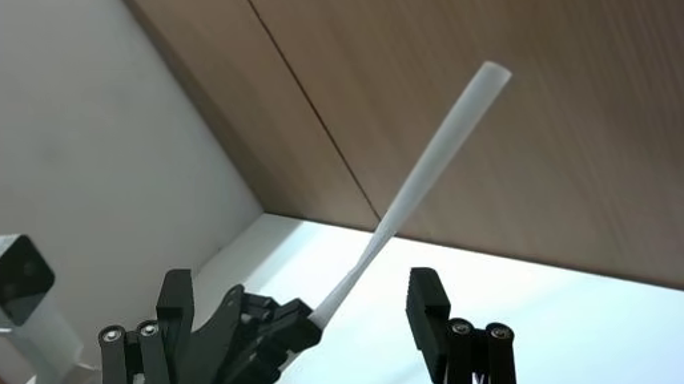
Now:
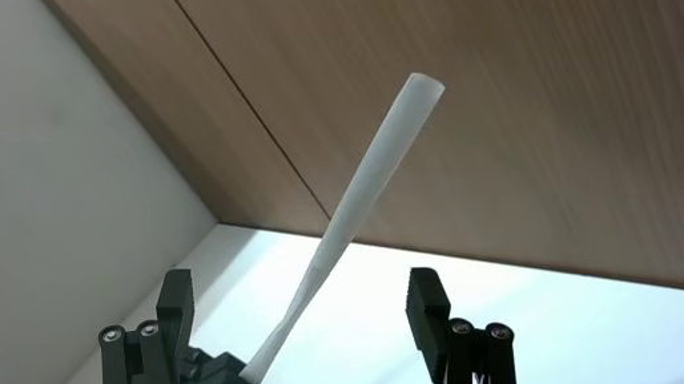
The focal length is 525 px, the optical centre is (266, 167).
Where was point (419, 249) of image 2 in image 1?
[461, 246]
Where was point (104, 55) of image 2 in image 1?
[170, 45]
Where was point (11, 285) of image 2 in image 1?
[70, 253]
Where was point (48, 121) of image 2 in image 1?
[114, 104]
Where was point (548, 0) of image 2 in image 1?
[605, 12]
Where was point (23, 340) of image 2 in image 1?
[77, 306]
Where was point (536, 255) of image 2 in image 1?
[577, 258]
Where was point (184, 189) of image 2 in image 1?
[233, 177]
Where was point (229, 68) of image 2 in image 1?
[291, 63]
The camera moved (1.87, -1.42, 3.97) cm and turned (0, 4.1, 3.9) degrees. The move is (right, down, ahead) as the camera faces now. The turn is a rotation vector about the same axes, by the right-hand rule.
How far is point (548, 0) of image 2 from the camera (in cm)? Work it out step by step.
Same point in image 1: (605, 12)
Lens distortion: small
Corrected for the turn = (605, 12) rotated by (0, -4.1, -3.9) degrees = (543, -2)
Parallax in x = 543 - 548 = -5 px, too small to triangulate
Estimated depth ≈ 32.7 cm
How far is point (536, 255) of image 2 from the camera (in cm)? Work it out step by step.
Same point in image 1: (577, 258)
Lens distortion: small
Corrected for the turn = (577, 258) rotated by (0, -4.1, -3.9) degrees = (533, 235)
Parallax in y = 235 - 255 = -20 px
Pixels from centre = 235 - 167 = 68 px
Depth = (focal length * move down - pixels from centre * move ahead) / parallax = (525 * (-1.42) - 68 * 3.97) / (-20) = (-745.5 - 269.96) / (-20) = -1015.46 / (-20) = 50.8 cm
